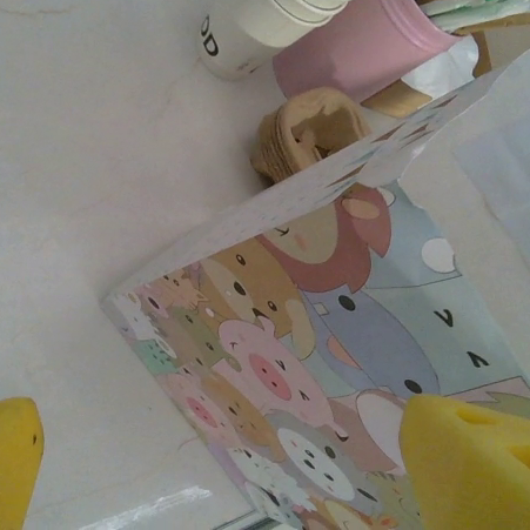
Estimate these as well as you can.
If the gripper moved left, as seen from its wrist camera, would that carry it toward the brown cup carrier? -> no
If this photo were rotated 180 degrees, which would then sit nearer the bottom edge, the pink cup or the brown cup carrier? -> the pink cup
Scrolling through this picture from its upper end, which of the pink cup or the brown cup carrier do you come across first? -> the pink cup
